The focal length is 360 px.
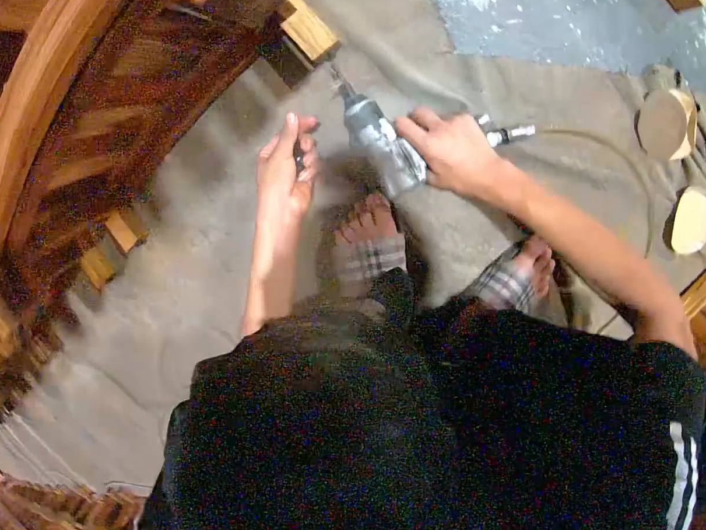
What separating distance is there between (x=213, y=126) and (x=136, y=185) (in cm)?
18.1

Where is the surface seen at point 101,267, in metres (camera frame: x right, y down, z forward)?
(-0.501, 0.018, 0.591)

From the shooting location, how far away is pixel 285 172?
39.8cm

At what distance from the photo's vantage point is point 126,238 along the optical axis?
1.842 feet

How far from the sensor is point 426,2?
39.2 cm

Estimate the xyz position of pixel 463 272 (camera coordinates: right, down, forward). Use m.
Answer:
(0.173, 0.014, 0.548)

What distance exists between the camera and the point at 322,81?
17.71 inches

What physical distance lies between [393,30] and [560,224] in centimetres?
33.0

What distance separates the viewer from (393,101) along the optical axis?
443 mm

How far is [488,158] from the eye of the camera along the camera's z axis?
0.370 metres

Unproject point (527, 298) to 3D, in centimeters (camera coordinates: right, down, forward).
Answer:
(26.2, 5.6, 49.4)

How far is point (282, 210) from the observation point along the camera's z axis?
1.289 feet

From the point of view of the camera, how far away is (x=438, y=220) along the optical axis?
1.696 feet

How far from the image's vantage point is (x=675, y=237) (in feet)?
1.476
